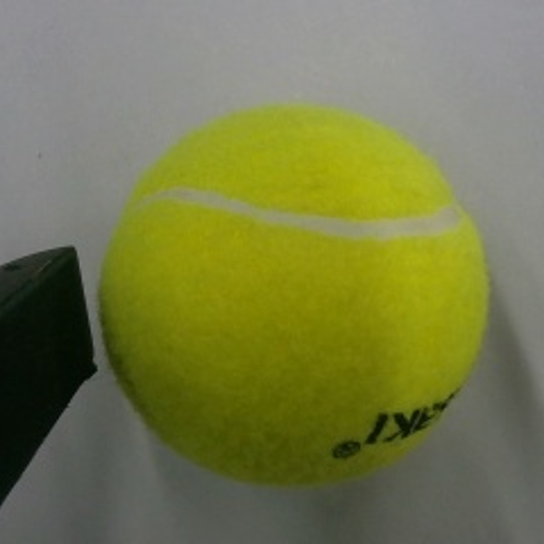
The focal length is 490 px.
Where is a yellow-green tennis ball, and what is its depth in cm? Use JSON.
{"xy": [295, 282], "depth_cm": 6.4}
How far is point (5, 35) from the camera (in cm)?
14.4
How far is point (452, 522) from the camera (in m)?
0.115
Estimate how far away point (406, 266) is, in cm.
6.6
